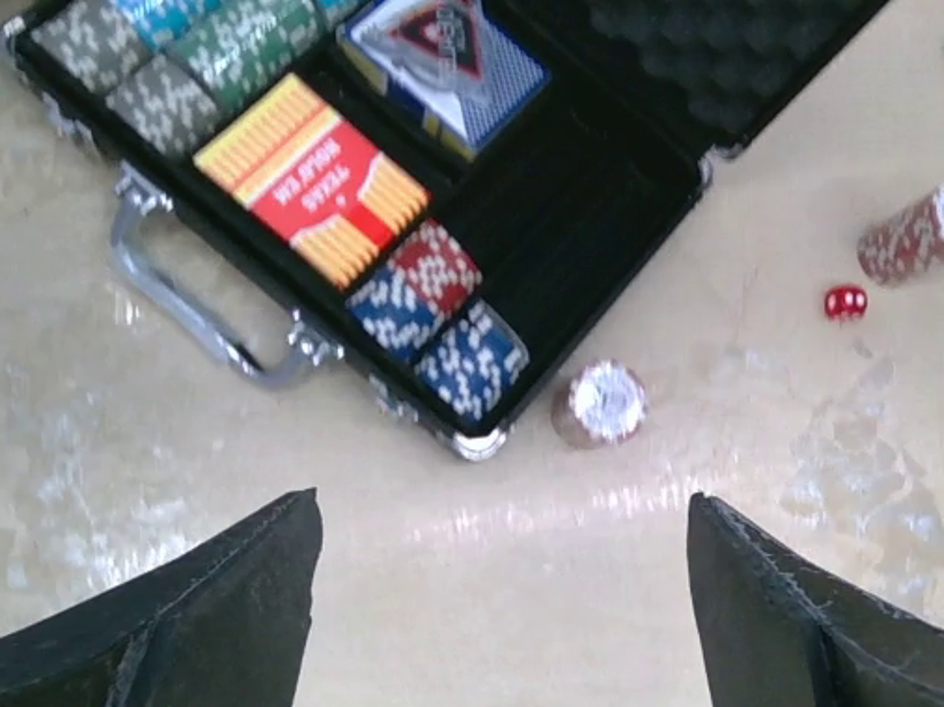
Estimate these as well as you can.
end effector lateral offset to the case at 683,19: right 8 centimetres
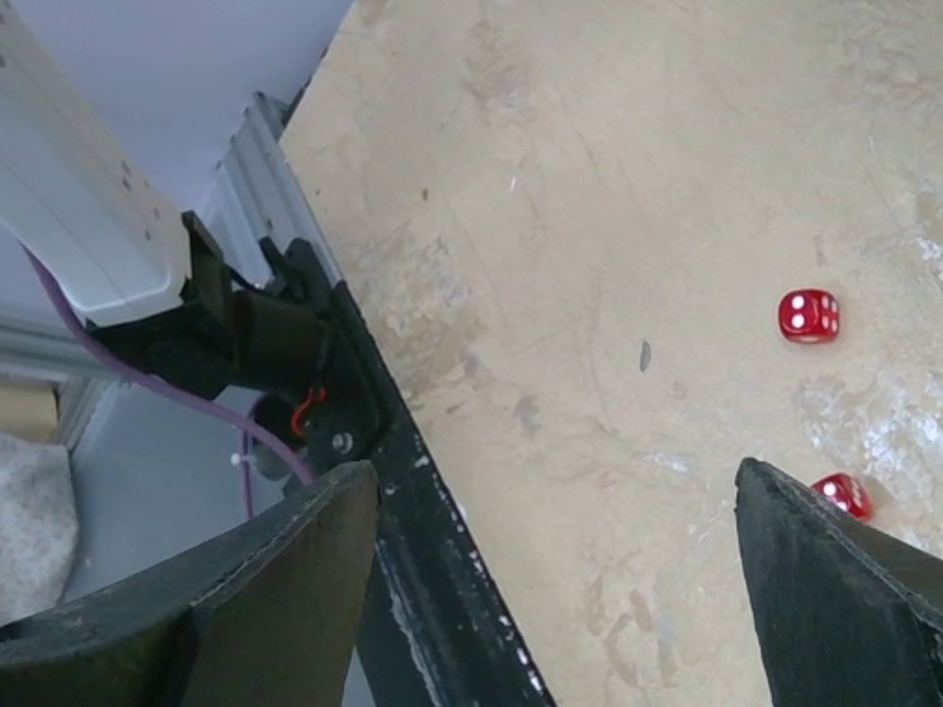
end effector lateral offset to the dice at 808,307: right 10 centimetres
